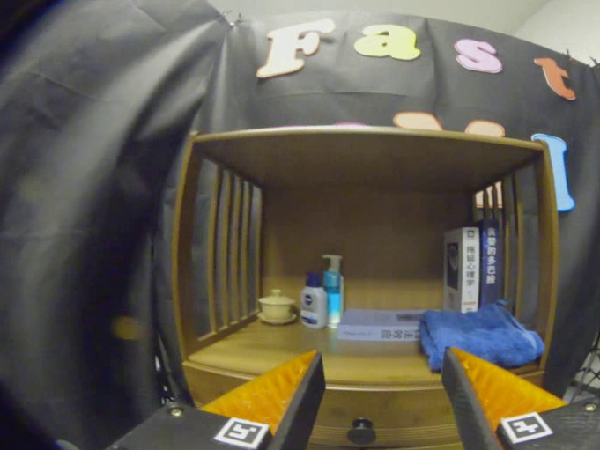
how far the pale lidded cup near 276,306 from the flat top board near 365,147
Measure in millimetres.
408
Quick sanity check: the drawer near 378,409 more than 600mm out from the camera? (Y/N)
N
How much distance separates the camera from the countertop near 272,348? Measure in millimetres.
466
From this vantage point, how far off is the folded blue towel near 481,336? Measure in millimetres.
307
